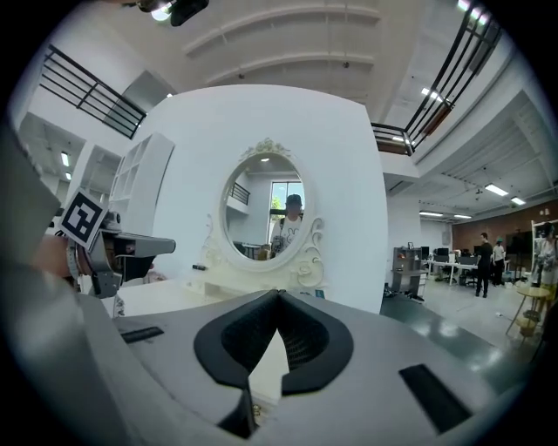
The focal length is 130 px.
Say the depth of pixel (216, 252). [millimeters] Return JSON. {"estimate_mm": 650}
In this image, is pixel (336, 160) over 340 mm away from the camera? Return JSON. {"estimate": true}
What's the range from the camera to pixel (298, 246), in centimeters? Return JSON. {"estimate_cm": 54.7}
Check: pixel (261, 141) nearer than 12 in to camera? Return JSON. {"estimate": false}
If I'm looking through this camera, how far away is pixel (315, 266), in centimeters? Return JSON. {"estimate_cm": 52.8}
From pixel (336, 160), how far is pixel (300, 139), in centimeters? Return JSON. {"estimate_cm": 23.4}
